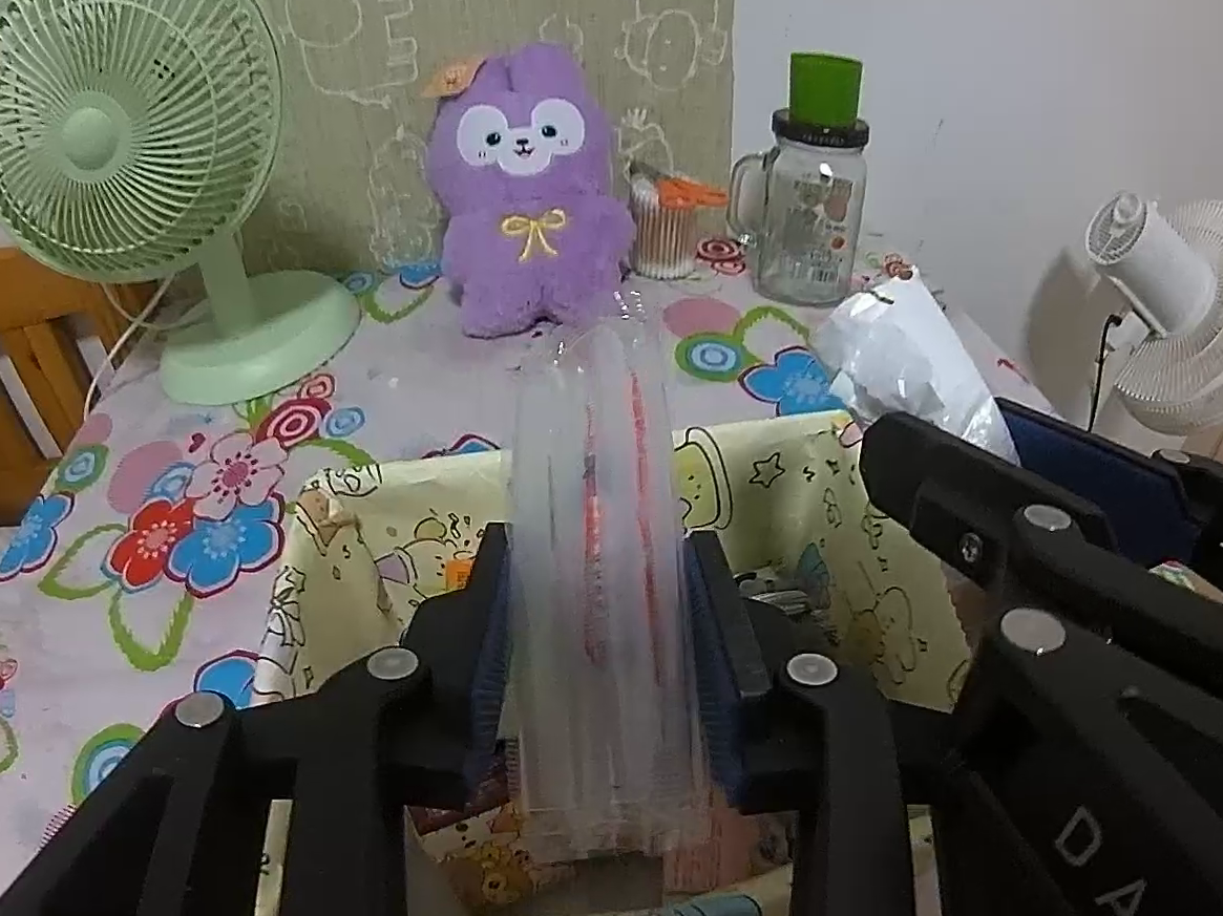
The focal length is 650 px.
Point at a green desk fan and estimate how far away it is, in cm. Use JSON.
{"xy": [124, 115], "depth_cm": 24.5}
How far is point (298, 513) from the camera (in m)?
0.186
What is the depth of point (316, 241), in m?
0.532
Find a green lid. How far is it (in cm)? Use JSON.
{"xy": [824, 87], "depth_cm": 38.2}
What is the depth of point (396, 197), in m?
0.522
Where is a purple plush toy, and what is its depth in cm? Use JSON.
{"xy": [538, 238], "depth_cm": 42.1}
